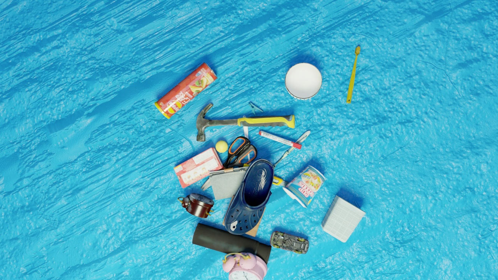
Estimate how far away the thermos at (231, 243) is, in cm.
112.1
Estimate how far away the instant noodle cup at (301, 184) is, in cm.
110.8
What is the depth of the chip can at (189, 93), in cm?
117.7
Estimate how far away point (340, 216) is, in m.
1.042
